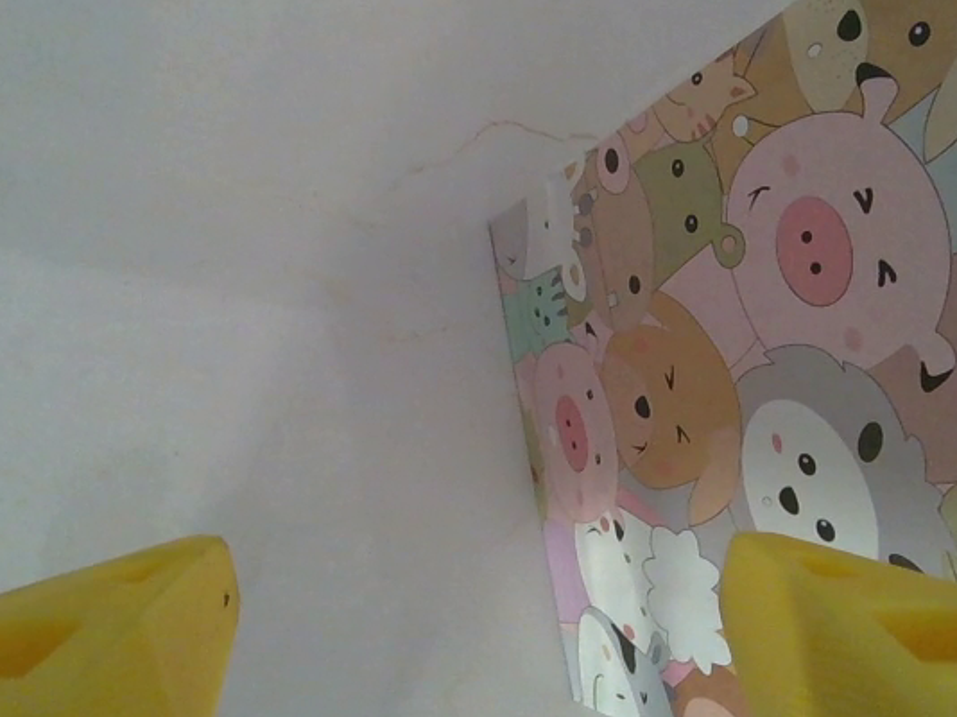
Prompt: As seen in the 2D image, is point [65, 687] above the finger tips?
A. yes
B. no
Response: B. no

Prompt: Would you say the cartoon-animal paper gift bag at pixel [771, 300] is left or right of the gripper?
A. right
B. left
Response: A. right

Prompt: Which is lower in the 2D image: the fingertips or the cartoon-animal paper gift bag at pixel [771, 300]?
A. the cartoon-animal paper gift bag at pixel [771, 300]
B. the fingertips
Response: B. the fingertips

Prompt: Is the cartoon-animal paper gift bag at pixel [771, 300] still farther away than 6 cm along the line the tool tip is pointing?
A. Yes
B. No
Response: A. Yes

